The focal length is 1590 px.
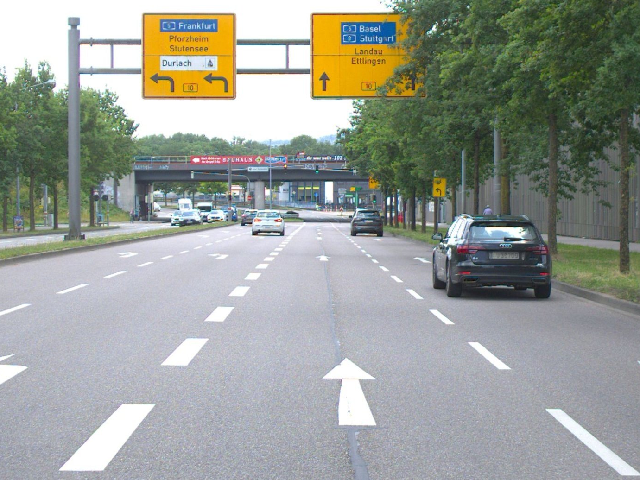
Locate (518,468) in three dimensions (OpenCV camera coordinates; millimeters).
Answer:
(1155, 1318, 9223)

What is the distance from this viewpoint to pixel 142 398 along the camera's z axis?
12.3 meters

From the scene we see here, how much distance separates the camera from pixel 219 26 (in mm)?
54524

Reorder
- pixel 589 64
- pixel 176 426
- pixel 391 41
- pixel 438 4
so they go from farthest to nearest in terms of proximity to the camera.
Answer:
pixel 391 41 > pixel 438 4 > pixel 589 64 > pixel 176 426

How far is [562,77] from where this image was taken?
34.1 metres

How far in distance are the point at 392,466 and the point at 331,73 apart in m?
45.9

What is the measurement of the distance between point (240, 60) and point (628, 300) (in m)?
31.1

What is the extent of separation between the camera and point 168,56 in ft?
179

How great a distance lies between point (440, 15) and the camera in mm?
48262

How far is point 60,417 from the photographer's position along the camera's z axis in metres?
11.0

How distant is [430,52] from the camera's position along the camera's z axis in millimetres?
54574

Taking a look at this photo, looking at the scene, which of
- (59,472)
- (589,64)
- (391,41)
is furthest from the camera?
(391,41)

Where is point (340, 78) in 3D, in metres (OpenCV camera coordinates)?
(0.71, -5.50, 54.35)

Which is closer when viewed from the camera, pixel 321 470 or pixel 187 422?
pixel 321 470

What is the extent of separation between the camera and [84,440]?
1008 centimetres

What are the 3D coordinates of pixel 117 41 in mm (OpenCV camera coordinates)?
(-6972, -6809, 54695)

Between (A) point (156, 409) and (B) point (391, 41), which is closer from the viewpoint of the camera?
(A) point (156, 409)

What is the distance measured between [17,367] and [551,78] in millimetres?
26586

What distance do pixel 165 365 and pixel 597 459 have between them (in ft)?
20.2

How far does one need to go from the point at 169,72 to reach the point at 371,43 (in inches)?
276

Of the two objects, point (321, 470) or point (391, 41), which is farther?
point (391, 41)

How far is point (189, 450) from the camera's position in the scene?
9771mm

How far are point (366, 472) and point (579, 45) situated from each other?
25499 mm
